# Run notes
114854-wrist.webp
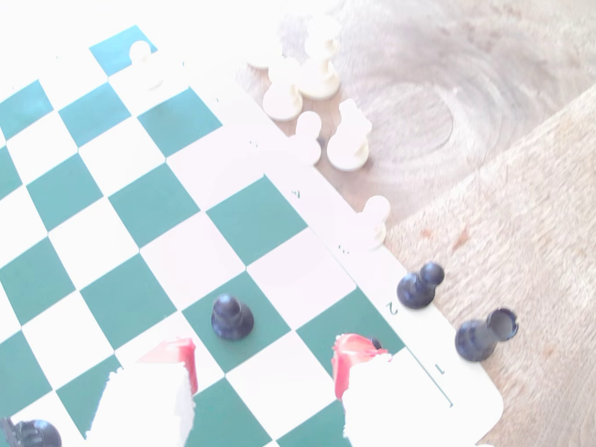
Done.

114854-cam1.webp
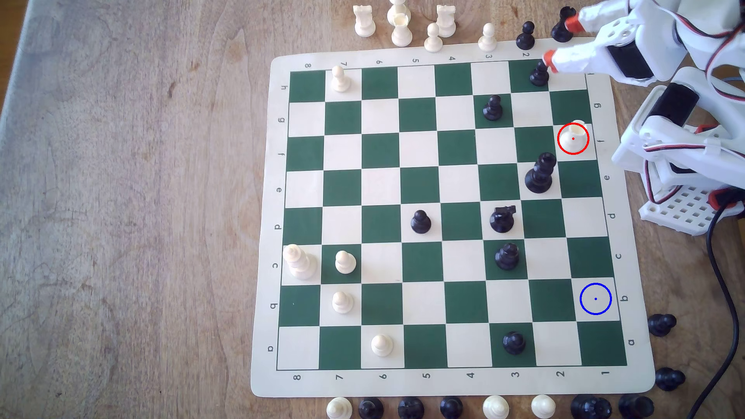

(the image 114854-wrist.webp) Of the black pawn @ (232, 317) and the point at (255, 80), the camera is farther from the point at (255, 80).
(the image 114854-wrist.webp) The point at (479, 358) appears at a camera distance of 23.1 centimetres.
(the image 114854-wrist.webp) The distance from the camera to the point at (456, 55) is 30.1 centimetres.
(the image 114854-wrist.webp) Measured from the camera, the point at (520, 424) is 22.9 centimetres away.
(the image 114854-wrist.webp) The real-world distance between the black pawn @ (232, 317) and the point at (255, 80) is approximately 13.5 centimetres.
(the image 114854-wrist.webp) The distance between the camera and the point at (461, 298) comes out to 24.9 centimetres.
